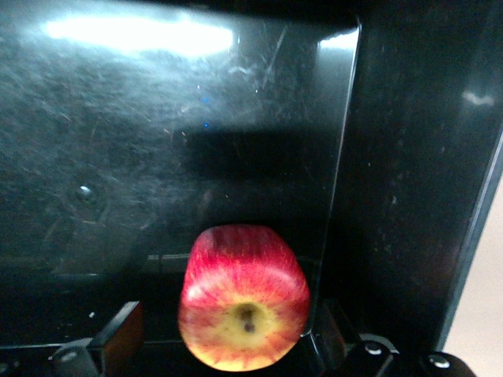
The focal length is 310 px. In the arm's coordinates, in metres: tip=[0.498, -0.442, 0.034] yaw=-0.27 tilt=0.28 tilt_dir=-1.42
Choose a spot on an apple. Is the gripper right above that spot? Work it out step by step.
Apple: at (244, 310)
Where the gripper would land: (234, 306)
Offset right in the picture ~ 0.004 m
Offset up in the picture ~ 0.012 m
Picture right, in the arm's axes = (cos(yaw), sin(yaw)) = (cos(-0.27), sin(-0.27)) = (0.964, -0.267)
Picture up, in the arm's axes = (-sin(yaw), cos(yaw)) = (0.267, 0.964)
Move = offset right * picture right + offset up * picture up = 0.004 * (0.964, -0.267) + 0.012 * (0.267, 0.964) = (0.007, 0.011) m
Goal = tip + move = (0.498, -0.442) + (0.007, 0.011) = (0.505, -0.431) m
Distance to move = sqrt(0.007**2 + 0.011**2) = 0.013 m
Lined up (within 0.02 m)? 0.013 < 0.02, so yes
